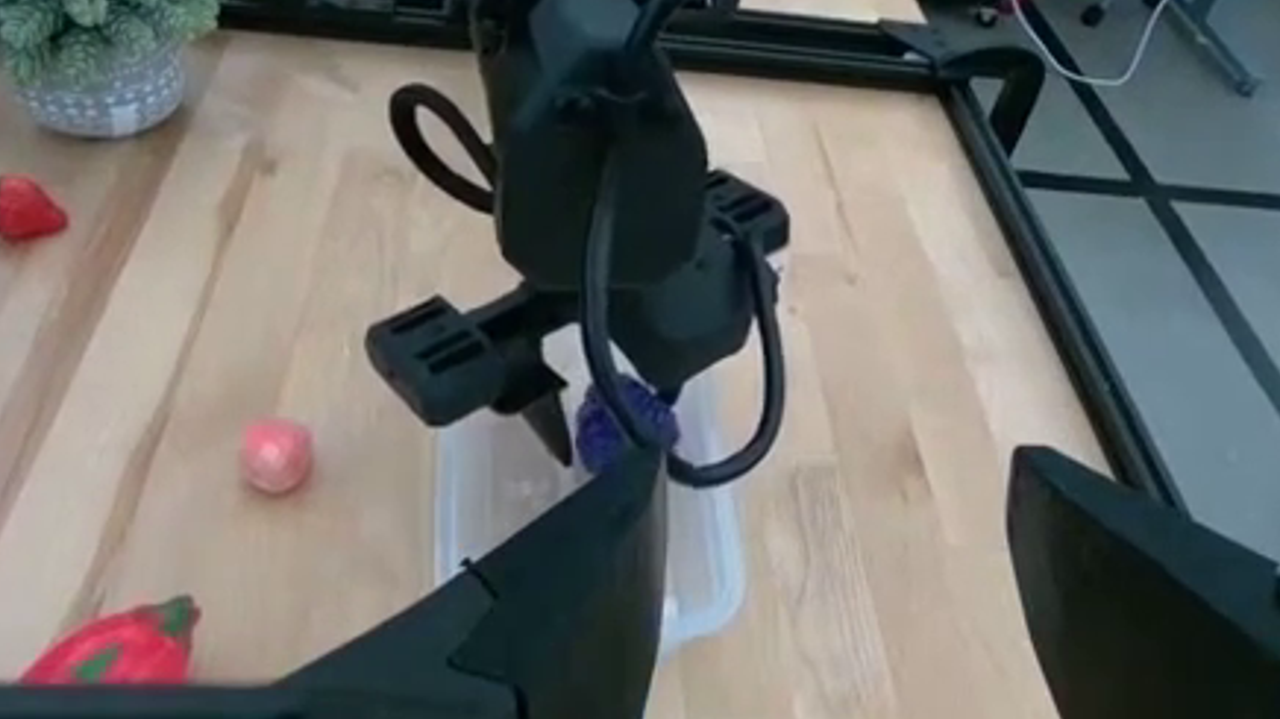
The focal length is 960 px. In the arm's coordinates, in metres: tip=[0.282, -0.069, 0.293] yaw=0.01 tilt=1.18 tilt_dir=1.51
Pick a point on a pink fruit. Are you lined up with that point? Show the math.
Pink fruit: pixel (280, 453)
Going straight down, the gripper lands: below the picture
Gap right in the picture ≈ -0.172 m
Gap up in the picture ≈ 0.200 m
Picture right, in the arm's axes = (cos(yaw), sin(yaw)) = (cos(0.01), sin(0.01)) = (1.000, 0.010)
Picture up, in the arm's axes = (-sin(yaw), cos(yaw)) = (-0.010, 1.000)
Move = gap right · picture right + gap up · picture up = -0.172 · (1.000, 0.010) + 0.200 · (-0.010, 1.000) = (-0.174, 0.198) m
New position = tip + move = (0.282, -0.069) + (-0.174, 0.198) = (0.108, 0.129) m
Distance to move = √((-0.174)² + 0.198²) = 0.264 m
Lined up (within 0.02 m)? 0.264 ≥ 0.02, so no
